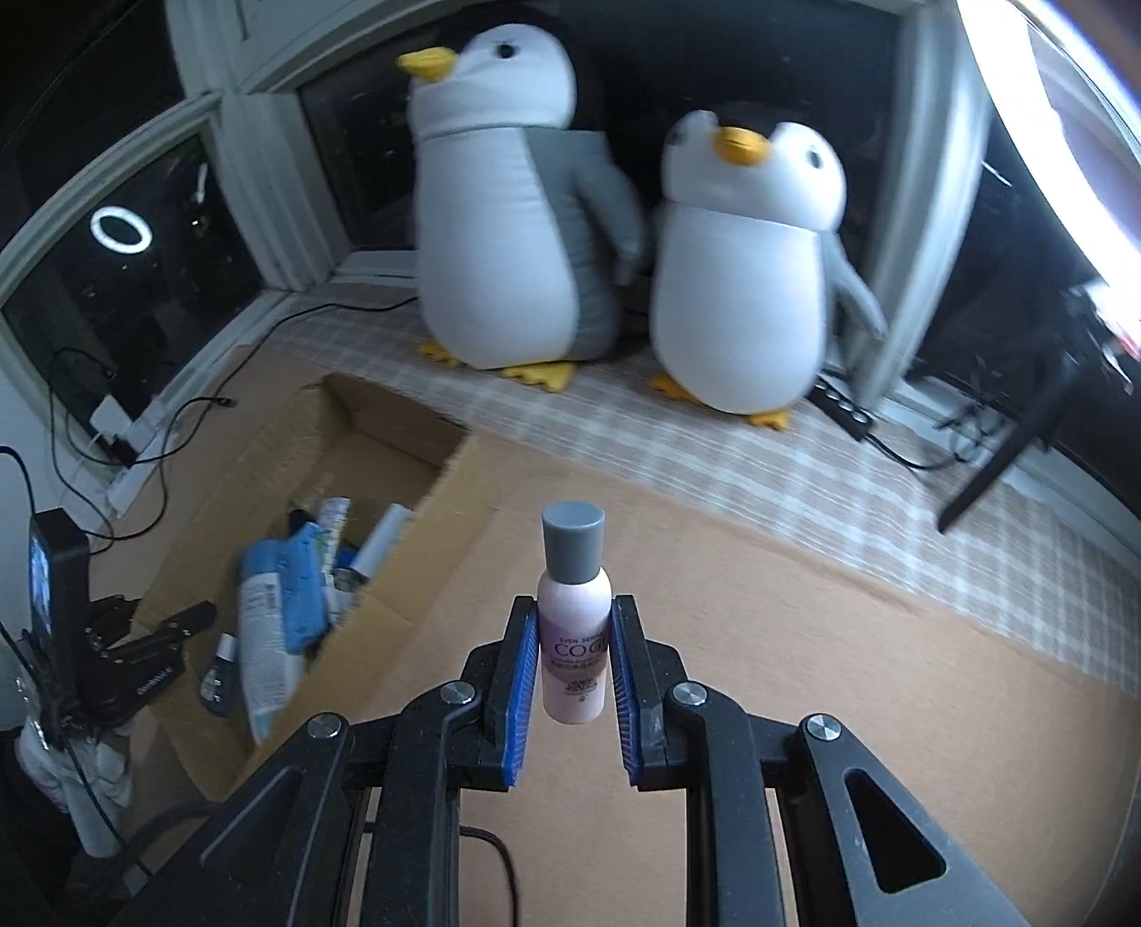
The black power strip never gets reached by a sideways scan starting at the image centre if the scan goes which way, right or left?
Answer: left
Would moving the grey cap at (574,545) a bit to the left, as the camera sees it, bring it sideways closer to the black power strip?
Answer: no
